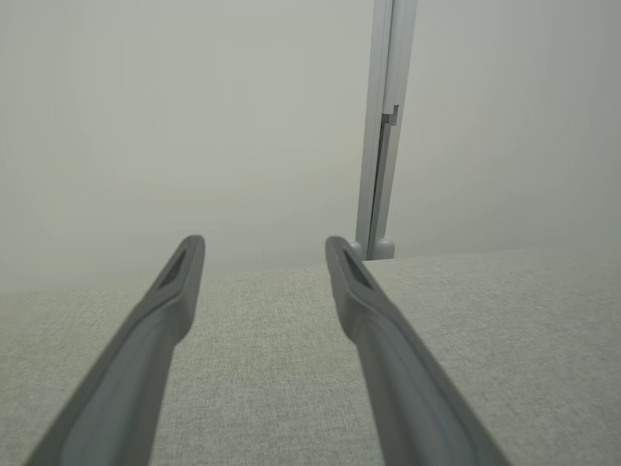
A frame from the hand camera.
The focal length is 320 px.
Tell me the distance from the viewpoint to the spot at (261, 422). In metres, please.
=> 0.178 meters
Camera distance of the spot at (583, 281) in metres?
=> 0.317 meters
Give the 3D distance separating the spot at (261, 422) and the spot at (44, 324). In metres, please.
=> 0.222 meters
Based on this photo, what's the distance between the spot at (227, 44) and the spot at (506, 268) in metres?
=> 0.483 meters
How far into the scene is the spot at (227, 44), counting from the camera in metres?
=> 0.474 meters
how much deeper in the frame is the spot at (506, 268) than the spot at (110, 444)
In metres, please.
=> 0.290 meters
